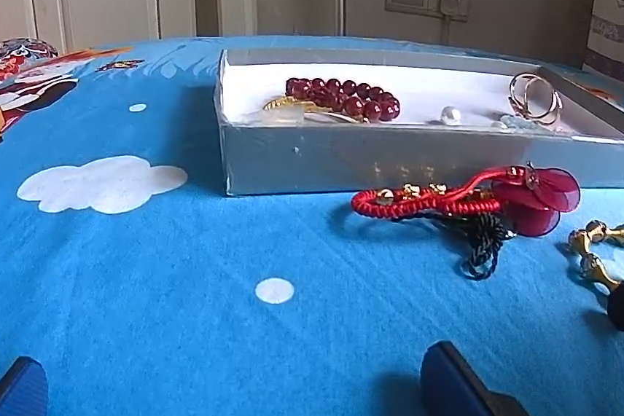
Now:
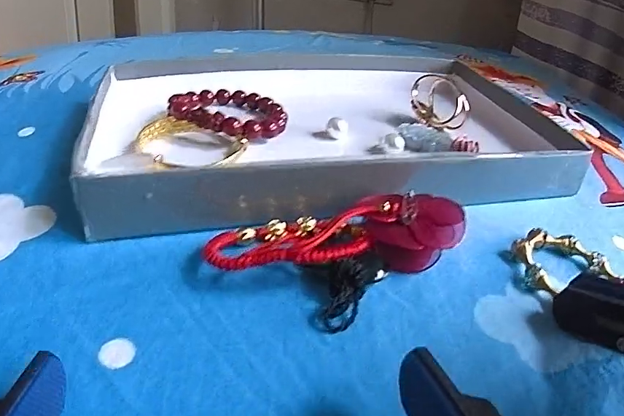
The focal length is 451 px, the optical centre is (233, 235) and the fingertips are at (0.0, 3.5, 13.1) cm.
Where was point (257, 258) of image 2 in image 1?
[409, 206]
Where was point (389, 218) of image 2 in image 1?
[516, 181]
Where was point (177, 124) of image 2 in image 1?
[298, 103]
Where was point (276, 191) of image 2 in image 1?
[407, 160]
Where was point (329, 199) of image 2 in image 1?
[454, 169]
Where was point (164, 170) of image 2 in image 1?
[312, 125]
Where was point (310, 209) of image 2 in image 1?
[439, 177]
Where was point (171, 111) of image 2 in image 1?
[291, 92]
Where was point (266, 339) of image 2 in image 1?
[419, 282]
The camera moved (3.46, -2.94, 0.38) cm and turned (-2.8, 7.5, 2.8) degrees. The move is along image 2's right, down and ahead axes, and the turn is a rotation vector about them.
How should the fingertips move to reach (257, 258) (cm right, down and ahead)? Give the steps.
In image 1: (409, 206)
Lens distortion: too large to triangulate
Depth ≈ 16.0 cm
Right of the camera = (x - centre x) * depth / focal length = (257 - 233) * 16.0 / 451 = 0.9 cm
Down from the camera = (y - centre y) * depth / focal length = (258 - 235) * 16.0 / 451 = 0.8 cm
From the fingertips = (right, down, depth) - fingertips = (0.9, 0.8, 16.0) - (0.0, 3.5, 13.1) = (0.9, -2.7, 2.9) cm
Between the fingers? no
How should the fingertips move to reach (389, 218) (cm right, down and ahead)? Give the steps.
In image 1: (516, 181)
Lens distortion: too large to triangulate
Depth ≈ 17.4 cm
Right of the camera ≈ 6.3 cm
Down from the camera ≈ -0.7 cm
From the fingertips = (right, down, depth) - fingertips = (6.3, -0.7, 17.4) - (0.0, 3.5, 13.1) = (6.3, -4.2, 4.3) cm
Between the fingers? no
